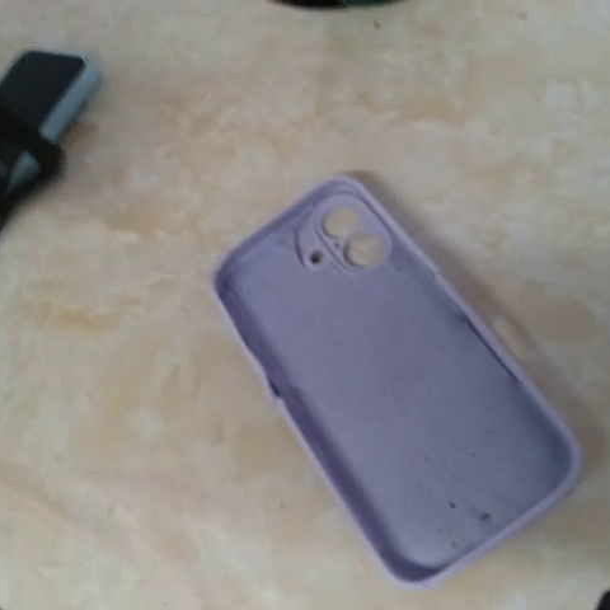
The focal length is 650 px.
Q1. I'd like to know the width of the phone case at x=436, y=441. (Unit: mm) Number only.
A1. 76

